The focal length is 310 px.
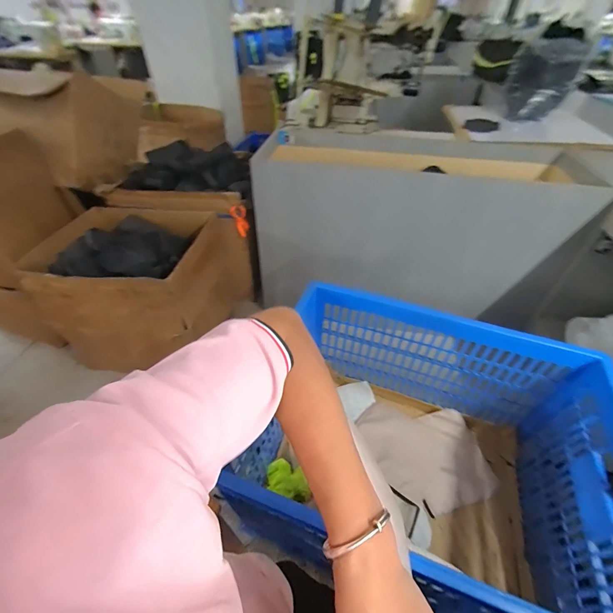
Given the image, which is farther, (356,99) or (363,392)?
(356,99)

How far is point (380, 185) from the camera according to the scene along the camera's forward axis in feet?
4.00

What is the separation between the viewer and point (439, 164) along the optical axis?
4.189 ft

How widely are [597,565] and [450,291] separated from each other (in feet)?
2.95

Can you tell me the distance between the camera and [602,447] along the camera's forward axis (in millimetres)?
719

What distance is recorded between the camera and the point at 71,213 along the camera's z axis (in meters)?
1.21

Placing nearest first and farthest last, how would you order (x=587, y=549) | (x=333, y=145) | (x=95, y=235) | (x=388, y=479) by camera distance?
(x=587, y=549) < (x=388, y=479) < (x=95, y=235) < (x=333, y=145)

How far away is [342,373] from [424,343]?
358 millimetres

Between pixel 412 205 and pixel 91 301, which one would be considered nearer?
pixel 91 301

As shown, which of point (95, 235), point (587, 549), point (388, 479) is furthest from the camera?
point (95, 235)

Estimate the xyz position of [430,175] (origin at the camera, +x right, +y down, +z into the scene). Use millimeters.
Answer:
(457, -481, 1156)

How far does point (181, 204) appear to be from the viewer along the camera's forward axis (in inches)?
49.14

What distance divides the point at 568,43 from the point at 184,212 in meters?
1.68

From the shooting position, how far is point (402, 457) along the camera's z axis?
1.04 meters

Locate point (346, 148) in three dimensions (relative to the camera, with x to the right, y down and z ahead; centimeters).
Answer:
(17.1, -67.7, 134.6)

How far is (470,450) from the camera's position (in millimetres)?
1038

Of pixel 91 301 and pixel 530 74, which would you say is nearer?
pixel 91 301

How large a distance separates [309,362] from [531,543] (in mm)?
1023

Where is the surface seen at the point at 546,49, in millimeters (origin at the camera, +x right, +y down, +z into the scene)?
(990, -1057, 1291)

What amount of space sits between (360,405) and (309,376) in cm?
96.3

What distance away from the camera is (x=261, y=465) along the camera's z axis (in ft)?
3.04

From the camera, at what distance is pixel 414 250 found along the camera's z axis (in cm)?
129.5

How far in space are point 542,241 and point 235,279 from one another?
1174 millimetres
